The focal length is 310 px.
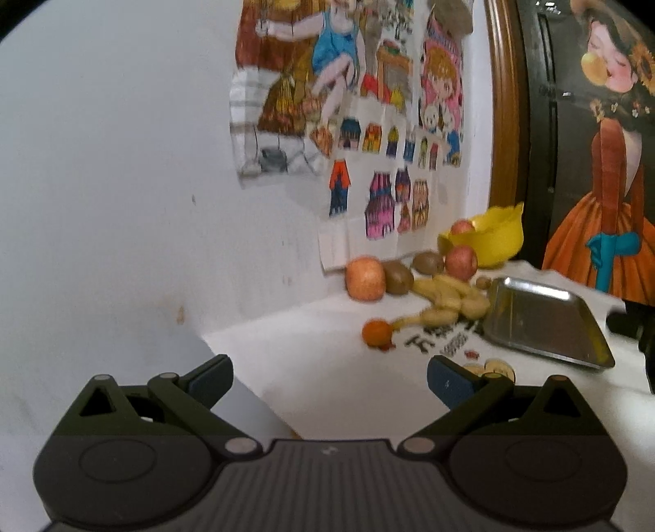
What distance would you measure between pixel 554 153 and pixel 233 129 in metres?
1.02

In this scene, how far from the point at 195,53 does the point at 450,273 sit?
54.6 centimetres

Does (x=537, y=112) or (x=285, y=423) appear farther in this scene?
(x=537, y=112)

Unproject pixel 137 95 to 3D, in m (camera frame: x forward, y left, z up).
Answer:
(0.197, 0.176, 0.172)

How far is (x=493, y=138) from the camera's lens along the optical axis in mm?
698

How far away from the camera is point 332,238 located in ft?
1.42

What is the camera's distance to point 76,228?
0.645 feet

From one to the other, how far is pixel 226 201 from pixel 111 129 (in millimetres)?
149

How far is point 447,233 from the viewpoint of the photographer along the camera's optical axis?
27.84 inches

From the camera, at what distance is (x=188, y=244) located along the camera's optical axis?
28.7cm

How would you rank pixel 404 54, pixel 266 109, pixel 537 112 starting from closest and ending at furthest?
pixel 266 109 → pixel 404 54 → pixel 537 112

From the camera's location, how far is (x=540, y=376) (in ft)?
0.88

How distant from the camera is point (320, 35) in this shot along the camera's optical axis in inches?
11.96

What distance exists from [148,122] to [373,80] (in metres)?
0.35

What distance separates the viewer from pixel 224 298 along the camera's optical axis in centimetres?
33.4

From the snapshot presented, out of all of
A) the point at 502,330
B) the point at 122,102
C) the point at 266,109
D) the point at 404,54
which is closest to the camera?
the point at 122,102

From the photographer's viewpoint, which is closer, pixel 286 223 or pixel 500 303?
pixel 286 223

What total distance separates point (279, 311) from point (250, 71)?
298 millimetres

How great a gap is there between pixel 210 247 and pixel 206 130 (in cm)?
12.5

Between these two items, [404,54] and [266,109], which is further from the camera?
[404,54]

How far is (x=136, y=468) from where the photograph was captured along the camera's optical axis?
0.142ft

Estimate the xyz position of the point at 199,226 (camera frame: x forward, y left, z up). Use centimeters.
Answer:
(29.0, 13.4, 6.0)

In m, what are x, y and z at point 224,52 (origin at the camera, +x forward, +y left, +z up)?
(0.236, 0.110, 0.243)
